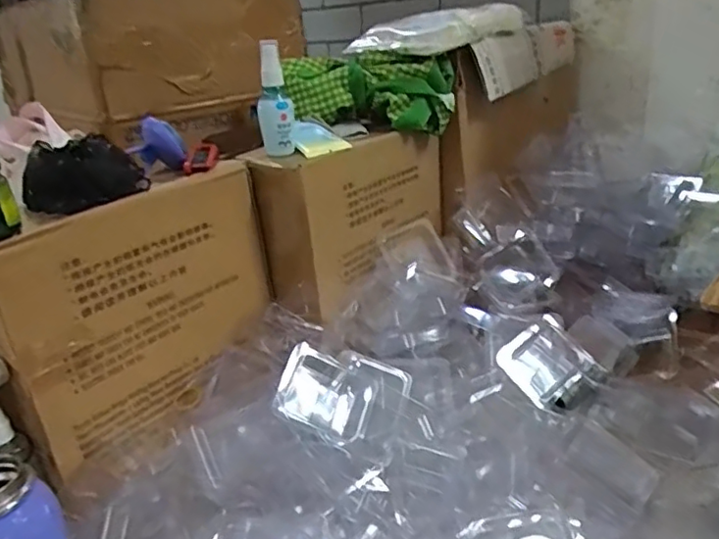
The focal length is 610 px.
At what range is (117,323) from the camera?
58.2 centimetres

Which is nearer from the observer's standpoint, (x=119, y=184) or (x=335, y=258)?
(x=119, y=184)

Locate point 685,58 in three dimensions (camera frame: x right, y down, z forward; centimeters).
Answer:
(50.5, -32.8, 93.8)

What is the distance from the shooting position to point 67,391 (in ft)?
1.82

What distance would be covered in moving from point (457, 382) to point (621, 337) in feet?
0.73

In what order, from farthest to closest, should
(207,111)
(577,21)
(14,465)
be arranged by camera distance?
1. (577,21)
2. (207,111)
3. (14,465)

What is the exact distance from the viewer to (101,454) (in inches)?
22.91

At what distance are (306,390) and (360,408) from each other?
0.185 ft

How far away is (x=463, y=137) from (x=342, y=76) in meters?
0.18

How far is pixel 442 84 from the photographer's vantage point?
77.2cm

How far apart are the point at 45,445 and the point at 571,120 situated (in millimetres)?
879

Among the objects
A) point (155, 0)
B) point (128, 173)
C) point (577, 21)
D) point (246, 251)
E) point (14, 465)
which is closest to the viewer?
point (14, 465)

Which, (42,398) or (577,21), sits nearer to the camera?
(42,398)

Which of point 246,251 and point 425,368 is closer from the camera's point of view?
point 425,368

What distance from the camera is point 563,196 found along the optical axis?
86.1 centimetres

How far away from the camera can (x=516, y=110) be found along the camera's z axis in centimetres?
89.9

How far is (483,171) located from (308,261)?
310 mm

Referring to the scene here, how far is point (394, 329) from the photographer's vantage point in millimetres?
673

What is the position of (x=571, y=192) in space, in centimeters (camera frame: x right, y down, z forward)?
(30.0, -10.9, 86.1)

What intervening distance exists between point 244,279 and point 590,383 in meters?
0.40

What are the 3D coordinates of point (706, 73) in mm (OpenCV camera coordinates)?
(530, -298, 923)

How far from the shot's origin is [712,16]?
892 mm

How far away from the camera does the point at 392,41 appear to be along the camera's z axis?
0.79 m
